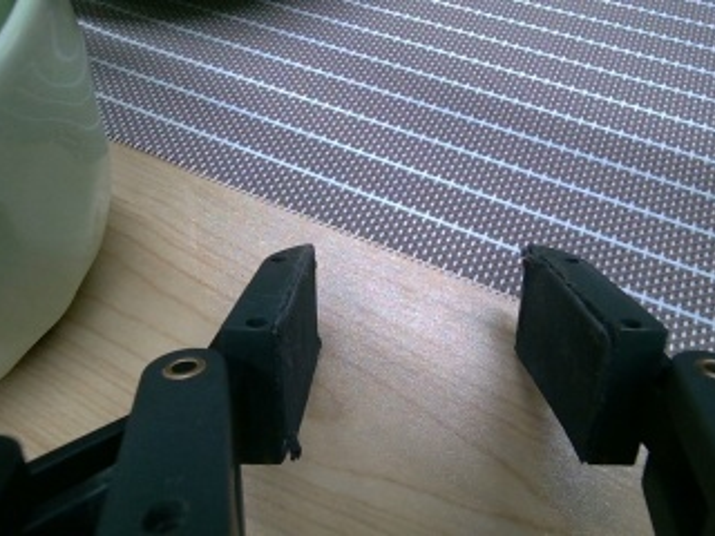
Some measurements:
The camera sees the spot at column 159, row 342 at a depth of 11.3cm.
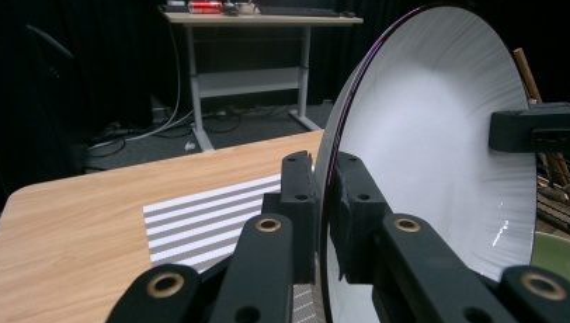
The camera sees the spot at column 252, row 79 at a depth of 195.0cm.
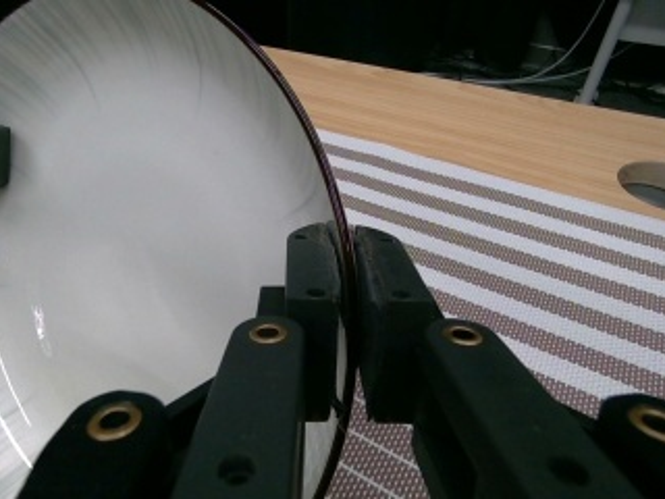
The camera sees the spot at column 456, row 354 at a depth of 6.8cm.
